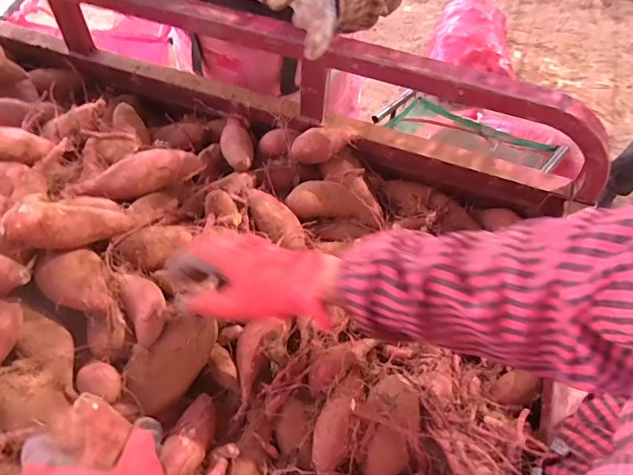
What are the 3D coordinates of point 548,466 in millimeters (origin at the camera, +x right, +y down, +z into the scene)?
(214, 211, 420)

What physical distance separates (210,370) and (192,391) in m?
0.030

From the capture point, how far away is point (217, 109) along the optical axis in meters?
0.799

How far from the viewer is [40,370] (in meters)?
0.473

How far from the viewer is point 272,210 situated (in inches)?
26.36

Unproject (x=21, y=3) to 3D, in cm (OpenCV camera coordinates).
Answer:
(-76.6, -60.7, 118.1)

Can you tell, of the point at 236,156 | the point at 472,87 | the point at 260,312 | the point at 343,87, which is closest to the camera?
the point at 260,312

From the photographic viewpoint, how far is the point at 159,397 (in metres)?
0.477

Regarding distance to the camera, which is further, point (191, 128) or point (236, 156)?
point (191, 128)

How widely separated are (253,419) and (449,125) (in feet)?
2.888

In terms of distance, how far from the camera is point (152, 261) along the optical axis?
0.583m

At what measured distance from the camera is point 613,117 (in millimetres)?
2324

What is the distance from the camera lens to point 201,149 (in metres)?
0.784

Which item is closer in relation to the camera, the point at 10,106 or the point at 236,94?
the point at 10,106

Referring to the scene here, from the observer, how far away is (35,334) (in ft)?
1.597

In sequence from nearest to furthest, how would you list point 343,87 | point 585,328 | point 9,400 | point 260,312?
point 585,328, point 260,312, point 9,400, point 343,87

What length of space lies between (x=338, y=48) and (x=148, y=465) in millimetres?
545

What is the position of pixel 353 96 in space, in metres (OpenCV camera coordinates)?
(0.083, -0.315, 1.019)

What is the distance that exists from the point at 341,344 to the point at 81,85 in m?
0.701

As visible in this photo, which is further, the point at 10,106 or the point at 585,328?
the point at 10,106

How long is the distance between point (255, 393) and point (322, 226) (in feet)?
0.930

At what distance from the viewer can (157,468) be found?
334mm

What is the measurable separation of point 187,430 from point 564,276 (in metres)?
0.389
